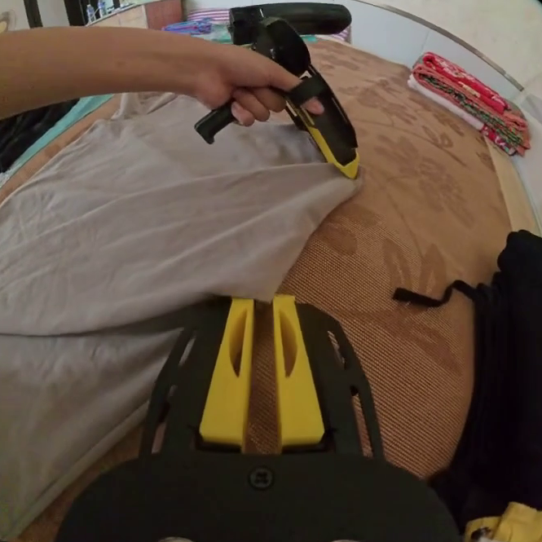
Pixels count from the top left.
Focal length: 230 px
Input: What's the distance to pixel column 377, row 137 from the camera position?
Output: 40.0 cm.
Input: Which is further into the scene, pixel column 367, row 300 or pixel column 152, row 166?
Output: Pixel column 152, row 166.
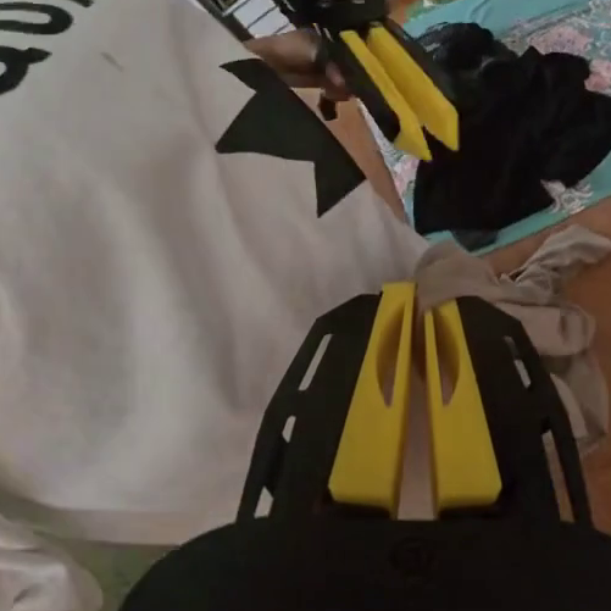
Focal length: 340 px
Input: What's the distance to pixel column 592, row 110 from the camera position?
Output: 58.5 cm.
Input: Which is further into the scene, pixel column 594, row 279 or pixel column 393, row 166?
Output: Pixel column 393, row 166.
